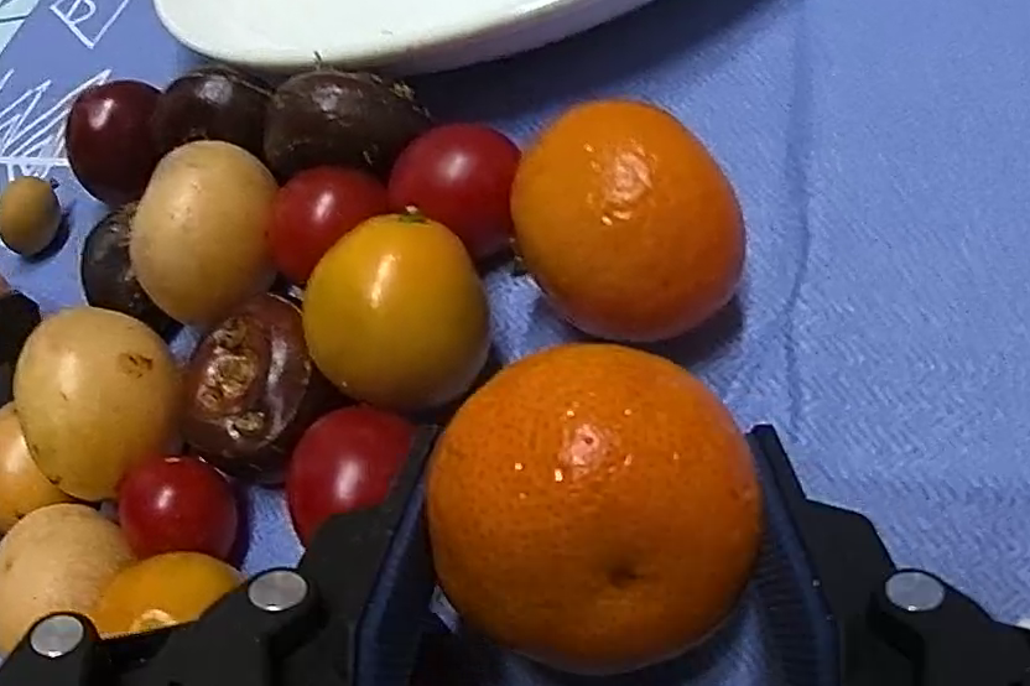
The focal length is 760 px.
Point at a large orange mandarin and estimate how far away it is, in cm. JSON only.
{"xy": [593, 502], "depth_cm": 9.1}
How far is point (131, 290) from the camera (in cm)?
17.2
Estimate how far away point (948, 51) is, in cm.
17.8
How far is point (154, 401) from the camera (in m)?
0.146
